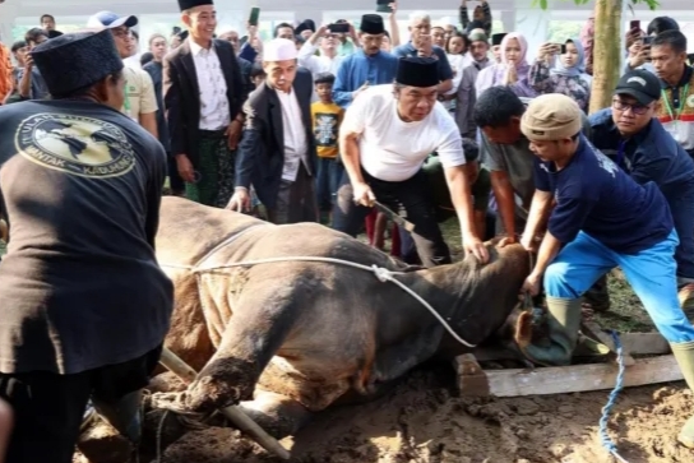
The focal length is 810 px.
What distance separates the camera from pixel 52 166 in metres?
2.27

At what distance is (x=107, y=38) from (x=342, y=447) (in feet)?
6.56

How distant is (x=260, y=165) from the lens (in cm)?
562

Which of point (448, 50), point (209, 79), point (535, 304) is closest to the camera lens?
point (535, 304)

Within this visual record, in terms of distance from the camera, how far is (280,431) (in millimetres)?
3467

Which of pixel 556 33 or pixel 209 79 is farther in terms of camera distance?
pixel 556 33

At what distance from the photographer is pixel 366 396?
378cm

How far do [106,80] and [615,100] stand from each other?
2.81 metres

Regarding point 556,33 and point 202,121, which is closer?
point 202,121

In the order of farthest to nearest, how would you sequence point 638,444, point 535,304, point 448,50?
point 448,50
point 535,304
point 638,444

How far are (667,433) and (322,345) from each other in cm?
169

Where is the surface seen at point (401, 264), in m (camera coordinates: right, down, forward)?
(0.28, 0.17, 4.20)

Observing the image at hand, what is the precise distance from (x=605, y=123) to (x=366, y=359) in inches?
82.4

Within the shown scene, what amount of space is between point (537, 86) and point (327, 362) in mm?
4167

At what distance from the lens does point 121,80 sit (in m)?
2.62

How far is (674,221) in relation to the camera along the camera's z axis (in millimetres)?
4564

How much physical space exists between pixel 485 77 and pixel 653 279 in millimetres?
4306

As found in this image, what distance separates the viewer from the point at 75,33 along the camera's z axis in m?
2.59

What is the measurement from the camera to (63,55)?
248 cm

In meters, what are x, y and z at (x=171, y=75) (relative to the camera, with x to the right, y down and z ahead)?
(-1.23, -1.09, 5.67)

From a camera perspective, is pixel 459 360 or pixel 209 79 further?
pixel 209 79

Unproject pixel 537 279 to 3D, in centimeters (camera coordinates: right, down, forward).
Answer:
(97, 25, 410)

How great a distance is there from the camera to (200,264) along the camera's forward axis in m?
3.82
